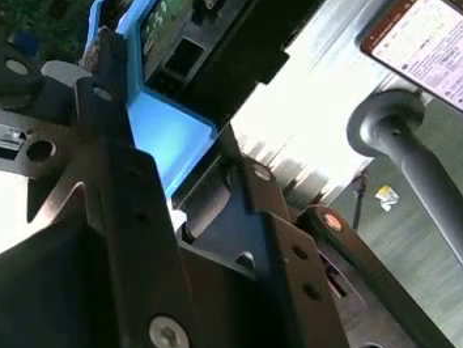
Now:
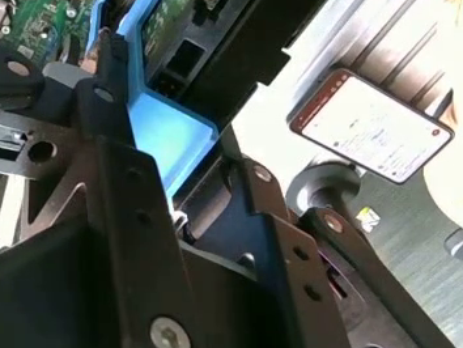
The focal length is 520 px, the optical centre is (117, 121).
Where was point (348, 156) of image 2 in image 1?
[416, 80]
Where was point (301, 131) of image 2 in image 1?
[371, 52]
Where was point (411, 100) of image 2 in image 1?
out of view
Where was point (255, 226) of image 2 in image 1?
on the gripper
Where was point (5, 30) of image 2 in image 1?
out of view
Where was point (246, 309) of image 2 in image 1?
on the gripper
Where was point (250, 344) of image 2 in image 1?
on the gripper
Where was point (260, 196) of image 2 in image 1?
on the gripper
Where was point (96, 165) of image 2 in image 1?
on the gripper
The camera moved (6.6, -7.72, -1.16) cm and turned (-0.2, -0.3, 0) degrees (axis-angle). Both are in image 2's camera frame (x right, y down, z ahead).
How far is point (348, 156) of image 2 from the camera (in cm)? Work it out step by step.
In image 1: (416, 80)
Lens distortion: small
Without the rotation = (416, 80) rotated by (0.2, 0.3, 0) degrees = (420, 78)
Shift in y = 78 - 156 = -78 px
Pixels from centre = 78 - 121 = -43 px
Depth = (focal length * move down - pixels from centre * move ahead) / shift = (520 * (-7.72) - (-43) * (-1.16)) / (-78) = (-4014.4 - 49.88) / (-78) = -4064.28 / (-78) = 52.1 cm
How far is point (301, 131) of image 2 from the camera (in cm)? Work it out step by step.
In image 1: (371, 52)
Lens distortion: small
Without the rotation = (371, 52) rotated by (0.2, 0.3, 0) degrees = (375, 50)
Shift in y = 50 - 131 = -81 px
Pixels from centre = 50 - 121 = -71 px
Depth = (focal length * move down - pixels from centre * move ahead) / shift = (520 * (-7.72) - (-71) * (-1.16)) / (-81) = (-4014.4 - 82.36) / (-81) = -4096.76 / (-81) = 50.6 cm
